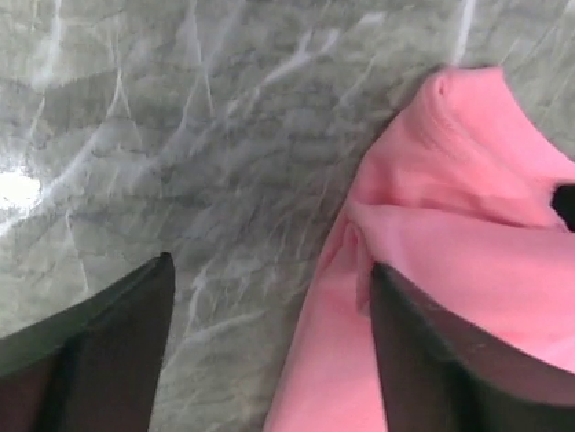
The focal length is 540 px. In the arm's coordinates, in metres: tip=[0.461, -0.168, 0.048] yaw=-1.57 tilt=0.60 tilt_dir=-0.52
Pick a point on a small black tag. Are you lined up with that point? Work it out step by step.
Small black tag: at (571, 197)
Spot straight below the gripper: (243, 228)
Error right in the image ~ 0.127 m
Error up in the image ~ 0.002 m
Image right, in the arm's axes = (cos(yaw), sin(yaw)) = (cos(-1.57), sin(-1.57)) = (0.001, -1.000)
Image up, in the arm's axes = (-sin(yaw), cos(yaw)) = (1.000, 0.001)
Move = error right * image right + error up * image up = 0.127 * (0.001, -1.000) + 0.002 * (1.000, 0.001) = (0.002, -0.127) m
Target = tip + move = (0.461, -0.168) + (0.002, -0.127) = (0.463, -0.295) m
Distance to move = sqrt(0.002**2 + (-0.127)**2) = 0.127 m
Lined up (within 0.02 m)? 0.127 >= 0.02, so no
